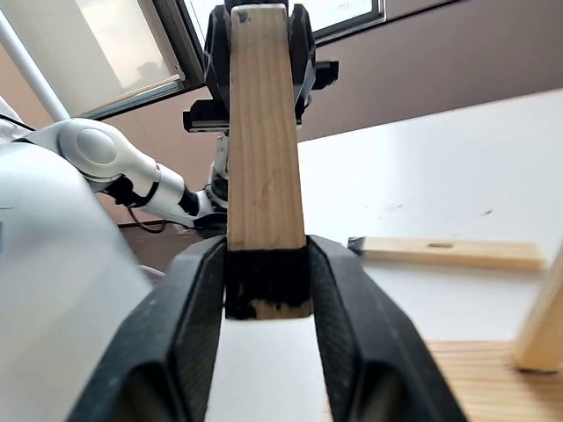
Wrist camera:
The depth of pixel x=194, y=44 exceeds that of pixel x=301, y=242 by 126.5 cm.
Measured from the camera, pixel x=244, y=68 is 14.3 cm away.
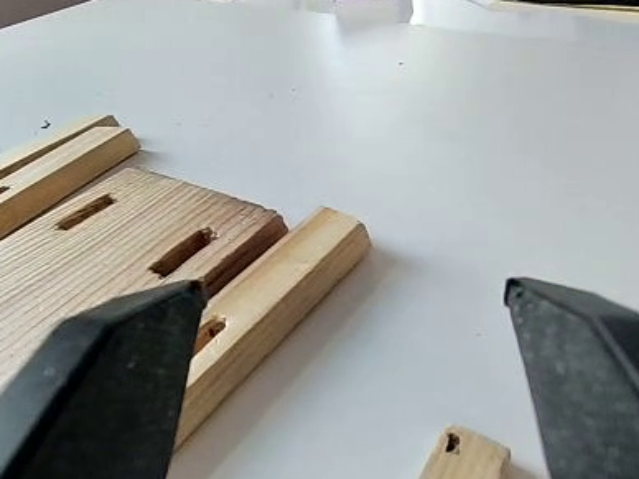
The depth of pixel x=432, y=83 exceeds that of pixel x=10, y=259 by 14.9 cm.
Measured from the camera, pixel x=475, y=168 is 31.5 cm away.
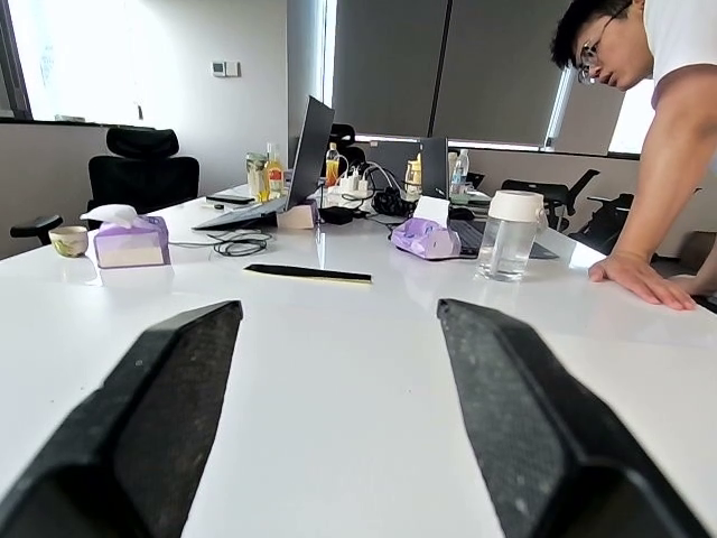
The depth of pixel x=362, y=279 exceeds that of pixel x=436, y=370 by 21.7 cm.
Measured from the camera, pixel x=328, y=308 is 46.8 cm away.
